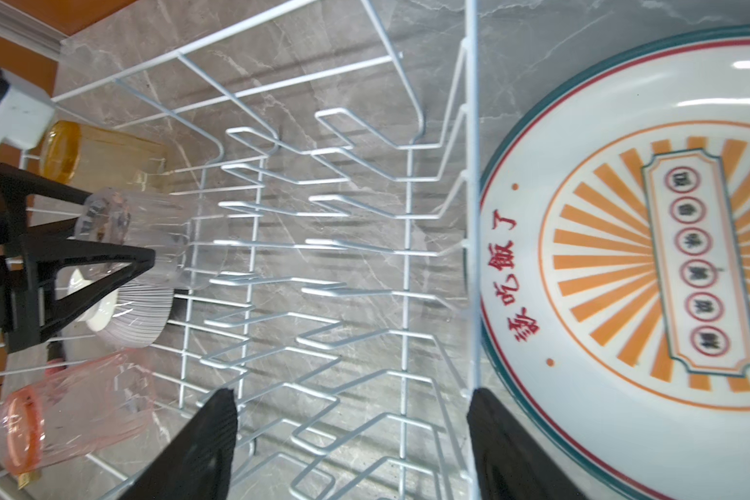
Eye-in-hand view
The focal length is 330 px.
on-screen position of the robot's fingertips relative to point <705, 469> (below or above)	above
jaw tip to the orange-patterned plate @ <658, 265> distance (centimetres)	16.5
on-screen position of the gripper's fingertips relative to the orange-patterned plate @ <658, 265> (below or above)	below
